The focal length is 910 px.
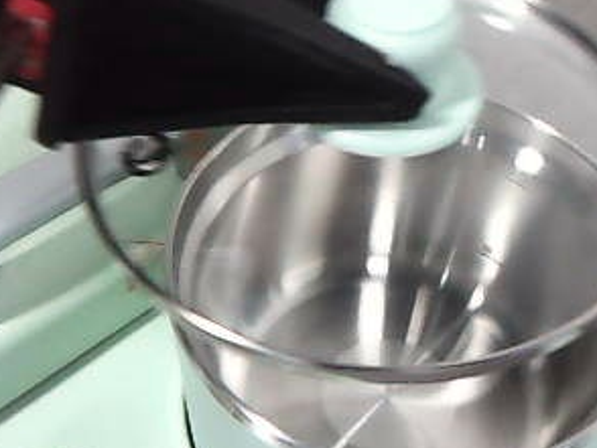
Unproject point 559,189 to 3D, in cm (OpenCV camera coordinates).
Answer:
(8.8, -1.2, 30.7)

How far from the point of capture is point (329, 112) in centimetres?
20.5

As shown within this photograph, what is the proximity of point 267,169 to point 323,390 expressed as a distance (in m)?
0.090

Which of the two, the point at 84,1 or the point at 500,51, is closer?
the point at 84,1

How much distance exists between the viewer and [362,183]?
33.4cm

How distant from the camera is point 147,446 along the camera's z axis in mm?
335

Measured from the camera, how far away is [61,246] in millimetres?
347

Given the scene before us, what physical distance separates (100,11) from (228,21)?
0.96 inches

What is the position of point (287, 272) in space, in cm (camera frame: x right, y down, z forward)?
(-0.4, 1.8, 33.7)

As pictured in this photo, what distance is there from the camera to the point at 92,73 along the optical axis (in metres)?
0.190

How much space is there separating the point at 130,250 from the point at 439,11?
0.184m

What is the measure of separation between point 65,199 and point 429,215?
0.129 meters

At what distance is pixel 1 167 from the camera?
380mm

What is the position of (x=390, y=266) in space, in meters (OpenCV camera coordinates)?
(0.035, 0.016, 0.341)

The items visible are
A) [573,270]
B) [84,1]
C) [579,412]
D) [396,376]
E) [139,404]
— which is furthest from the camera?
[139,404]

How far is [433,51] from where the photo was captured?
209 mm

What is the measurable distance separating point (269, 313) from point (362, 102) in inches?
5.61

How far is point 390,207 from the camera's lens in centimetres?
34.0

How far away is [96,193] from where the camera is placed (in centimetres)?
33.6

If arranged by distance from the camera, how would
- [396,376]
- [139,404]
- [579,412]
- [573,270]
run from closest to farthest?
1. [396,376]
2. [579,412]
3. [573,270]
4. [139,404]

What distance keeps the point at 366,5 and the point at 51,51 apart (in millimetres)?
70

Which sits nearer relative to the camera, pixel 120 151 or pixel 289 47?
pixel 289 47

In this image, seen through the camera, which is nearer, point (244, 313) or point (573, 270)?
point (573, 270)
